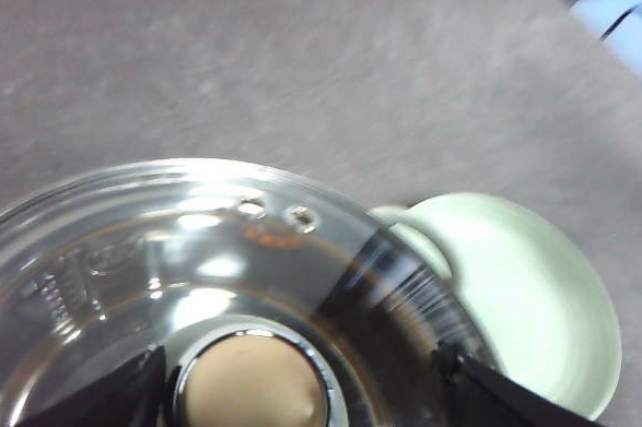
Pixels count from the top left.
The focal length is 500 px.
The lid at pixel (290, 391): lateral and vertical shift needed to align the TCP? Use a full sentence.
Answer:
The lateral and vertical move bringing the gripper in line with the lid at pixel (290, 391) is 0.3 cm to the left and 0.8 cm down.
